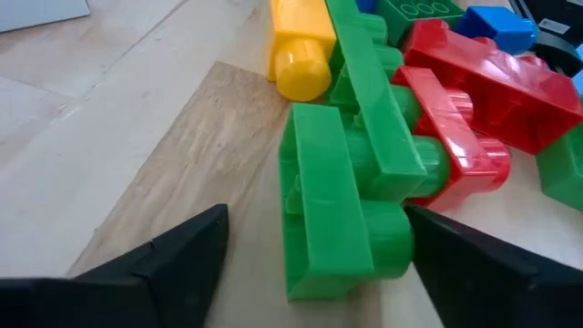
- Do you know how far the fingertips are from the green brick at (x=559, y=159)?
Options: 0.254 m | 0.139 m
- 0.139 m
